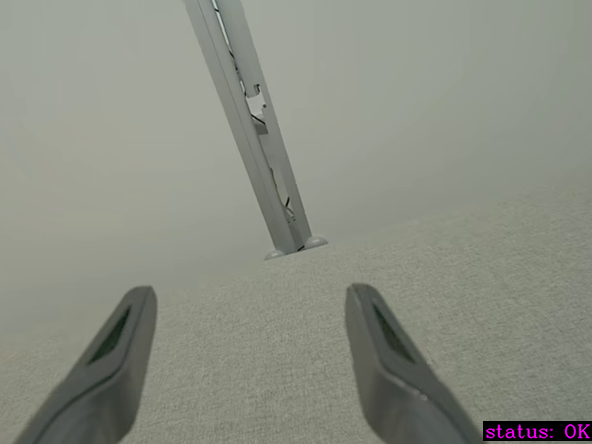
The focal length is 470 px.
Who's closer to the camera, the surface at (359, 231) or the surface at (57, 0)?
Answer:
surface at (57, 0)
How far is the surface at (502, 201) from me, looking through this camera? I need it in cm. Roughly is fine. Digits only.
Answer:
45
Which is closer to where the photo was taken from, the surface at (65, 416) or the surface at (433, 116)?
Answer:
surface at (65, 416)
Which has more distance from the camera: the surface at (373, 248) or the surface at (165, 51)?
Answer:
surface at (165, 51)
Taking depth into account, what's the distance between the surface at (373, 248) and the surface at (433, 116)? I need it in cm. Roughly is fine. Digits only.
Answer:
33
